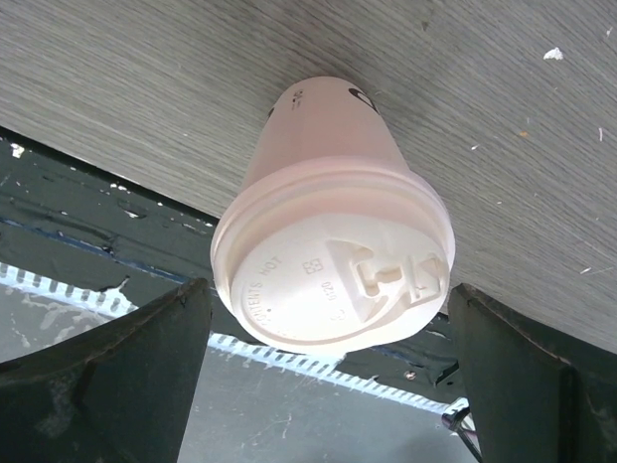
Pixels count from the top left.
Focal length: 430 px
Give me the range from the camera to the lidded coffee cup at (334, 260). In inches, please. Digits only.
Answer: 5.7
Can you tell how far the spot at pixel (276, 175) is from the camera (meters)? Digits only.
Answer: 0.138
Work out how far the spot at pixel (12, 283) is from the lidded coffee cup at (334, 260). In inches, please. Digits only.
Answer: 11.4
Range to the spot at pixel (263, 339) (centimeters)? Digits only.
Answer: 17.2
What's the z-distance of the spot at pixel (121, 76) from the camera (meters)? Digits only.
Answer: 0.228
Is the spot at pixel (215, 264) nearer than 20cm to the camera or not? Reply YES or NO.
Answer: YES.
